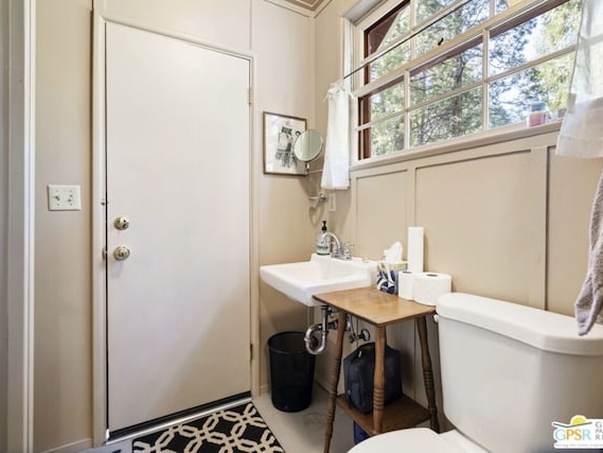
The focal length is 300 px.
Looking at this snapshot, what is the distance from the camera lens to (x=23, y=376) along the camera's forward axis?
122cm

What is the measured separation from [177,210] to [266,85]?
0.92m

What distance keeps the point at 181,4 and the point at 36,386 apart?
195 cm

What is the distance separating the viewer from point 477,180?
3.59 ft

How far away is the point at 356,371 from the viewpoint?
1.22m

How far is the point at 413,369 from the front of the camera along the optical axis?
1.32 m

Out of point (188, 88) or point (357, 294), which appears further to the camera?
point (188, 88)

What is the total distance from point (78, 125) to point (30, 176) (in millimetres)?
303

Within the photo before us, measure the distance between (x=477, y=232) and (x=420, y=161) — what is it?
15.4 inches

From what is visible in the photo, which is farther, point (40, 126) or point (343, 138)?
point (343, 138)

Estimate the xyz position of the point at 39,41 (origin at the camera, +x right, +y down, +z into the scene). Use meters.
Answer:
(-1.12, -0.79, 1.33)

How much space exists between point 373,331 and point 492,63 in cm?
125

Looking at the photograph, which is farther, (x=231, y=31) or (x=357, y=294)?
(x=231, y=31)

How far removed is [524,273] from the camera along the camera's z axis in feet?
3.17

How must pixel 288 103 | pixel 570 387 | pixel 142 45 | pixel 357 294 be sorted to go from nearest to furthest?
pixel 570 387 → pixel 357 294 → pixel 142 45 → pixel 288 103

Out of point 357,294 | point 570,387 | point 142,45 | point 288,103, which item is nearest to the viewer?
point 570,387

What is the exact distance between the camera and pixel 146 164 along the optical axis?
1.53 meters

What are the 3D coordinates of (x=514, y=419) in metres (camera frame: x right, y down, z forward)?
(0.54, 0.49, 0.75)

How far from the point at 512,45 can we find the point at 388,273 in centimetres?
96

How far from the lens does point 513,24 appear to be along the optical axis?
1050 mm

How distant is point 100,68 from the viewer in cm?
141

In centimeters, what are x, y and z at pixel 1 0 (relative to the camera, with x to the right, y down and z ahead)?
(-87, -66, 91)

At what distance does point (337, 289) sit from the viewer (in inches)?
50.8
